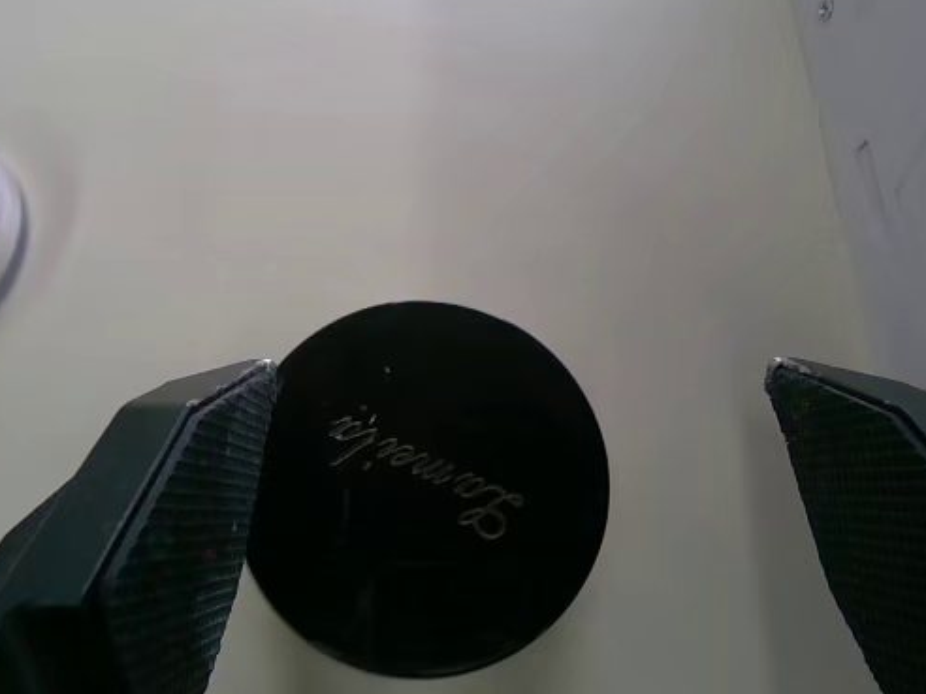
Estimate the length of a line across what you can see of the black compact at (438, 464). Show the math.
True size ≈ 5.0 cm
Edge pixels: (402, 675), (466, 308)
Apparent size = √((466 − 402)² + (675 − 308)²) = 373 px
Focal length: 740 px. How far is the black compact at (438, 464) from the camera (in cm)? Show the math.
Depth = focal length × true size / apparent size = 740 × 5.0 / 373 = 9.9 cm
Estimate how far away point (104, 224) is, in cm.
14.5
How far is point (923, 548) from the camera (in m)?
0.068
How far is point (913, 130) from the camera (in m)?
0.131
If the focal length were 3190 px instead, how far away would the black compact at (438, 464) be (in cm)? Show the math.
Depth = focal length × true size / apparent size = 3190 × 5.0 / 373 = 42.8 cm
